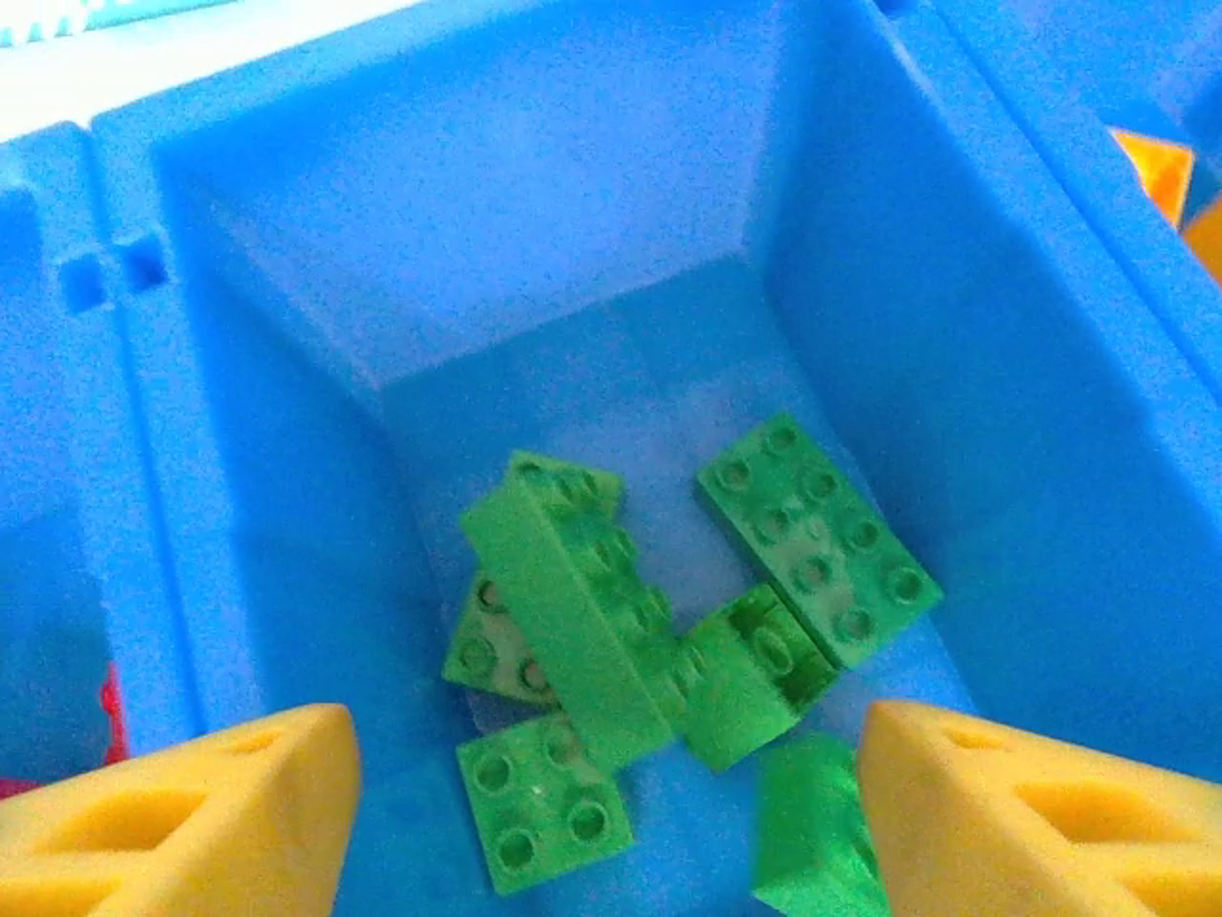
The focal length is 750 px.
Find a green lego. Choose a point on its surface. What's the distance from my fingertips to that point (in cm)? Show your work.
Where the fingertips would meet: pixel (606, 744), depth ≈ 9.3 cm
Green lego: pixel (829, 554), depth ≈ 19.4 cm
Ahead = object depth - fingertip depth = 19.4 - 9.3 = 10.1 cm
Right of the fingertips ≈ 5.8 cm
Down from the fingertips ≈ -1.1 cm
Total distance = √(ahead² + right² + down²) = √(10.1² + 5.8² + (-1.1)²) = 11.7 cm
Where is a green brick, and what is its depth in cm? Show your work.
Pixel: (766, 673)
Opposite edges: (699, 625), (782, 733)
Size in pixels = √((782 - 699)² + (733 - 625)²) = 136 px
Physical size ≈ 3.1 cm
Distance = focal length · physical size / size in pixels = 750 · 3.1 / 136 = 17.1 cm
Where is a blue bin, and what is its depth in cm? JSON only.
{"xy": [443, 237], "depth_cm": 18.5}
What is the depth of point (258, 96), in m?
0.136
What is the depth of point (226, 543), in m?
0.111
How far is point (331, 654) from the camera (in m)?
0.128
